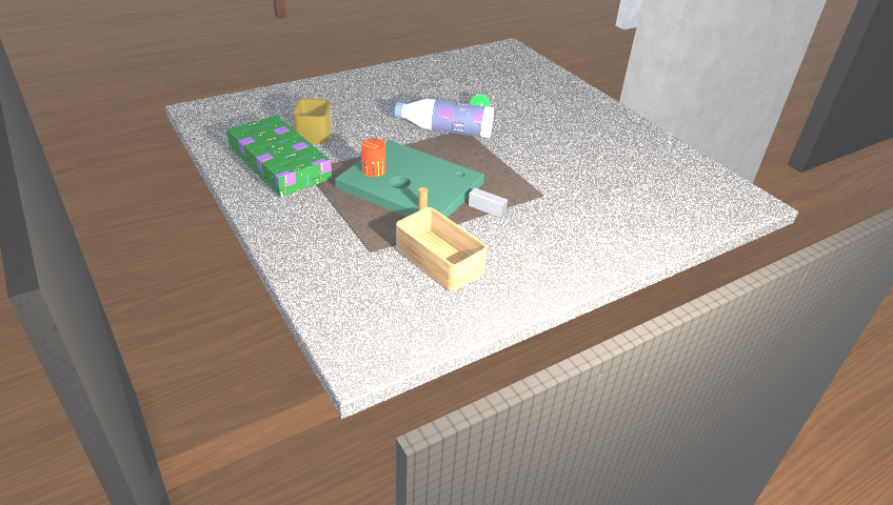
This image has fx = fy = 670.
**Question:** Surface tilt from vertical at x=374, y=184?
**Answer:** 90 deg

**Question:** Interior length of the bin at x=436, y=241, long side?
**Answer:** 11.9 centimeters

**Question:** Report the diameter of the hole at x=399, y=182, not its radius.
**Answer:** 3.6 centimeters

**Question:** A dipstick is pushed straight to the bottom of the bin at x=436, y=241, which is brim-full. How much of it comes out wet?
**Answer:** 4.1 centimeters

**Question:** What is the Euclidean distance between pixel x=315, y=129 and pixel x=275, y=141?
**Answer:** 8.8 centimeters

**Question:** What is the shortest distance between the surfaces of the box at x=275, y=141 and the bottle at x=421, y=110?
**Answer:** 19.3 centimeters

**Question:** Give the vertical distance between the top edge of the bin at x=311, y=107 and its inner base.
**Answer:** 5.0 centimeters

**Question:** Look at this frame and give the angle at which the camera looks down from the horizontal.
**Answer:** 39 deg

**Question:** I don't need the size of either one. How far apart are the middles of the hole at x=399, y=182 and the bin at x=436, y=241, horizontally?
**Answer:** 18.2 centimeters

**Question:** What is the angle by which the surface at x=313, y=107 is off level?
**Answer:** 90 deg

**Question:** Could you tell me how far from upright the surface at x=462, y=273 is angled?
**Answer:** 0 deg

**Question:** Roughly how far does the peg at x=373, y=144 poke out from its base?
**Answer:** 5.0 centimeters

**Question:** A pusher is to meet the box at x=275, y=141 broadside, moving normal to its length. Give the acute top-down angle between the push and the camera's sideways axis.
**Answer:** 41 deg

